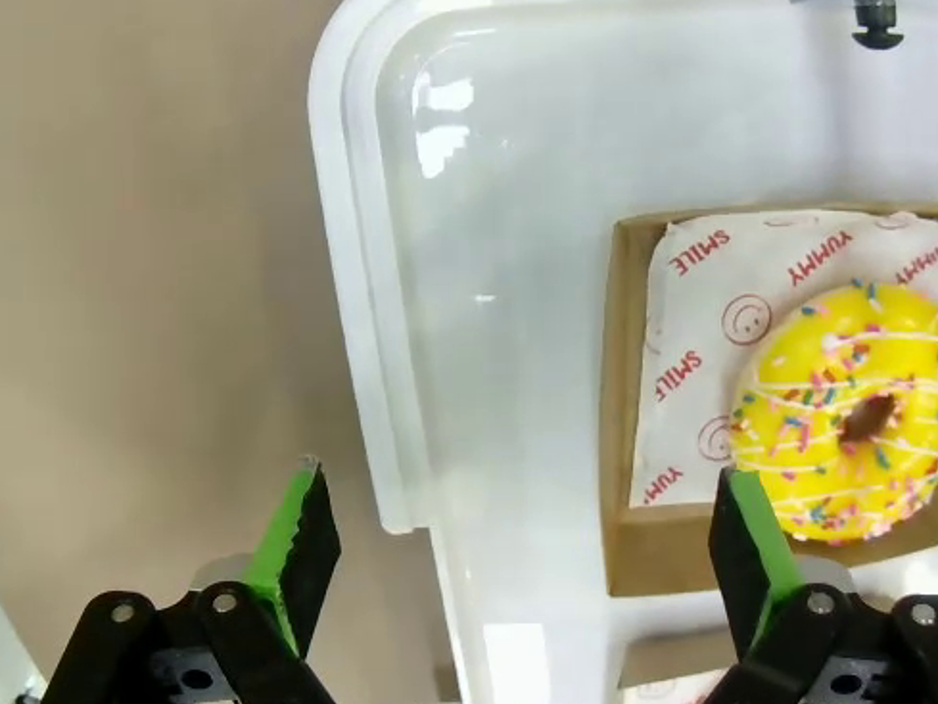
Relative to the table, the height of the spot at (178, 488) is 0.0 inches.
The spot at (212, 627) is 5.8 inches above the table.
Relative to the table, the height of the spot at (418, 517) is 1.0 inches.
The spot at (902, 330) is 1.5 inches above the table.
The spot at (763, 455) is 1.4 inches above the table.
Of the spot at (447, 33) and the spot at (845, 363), the spot at (845, 363) is higher.
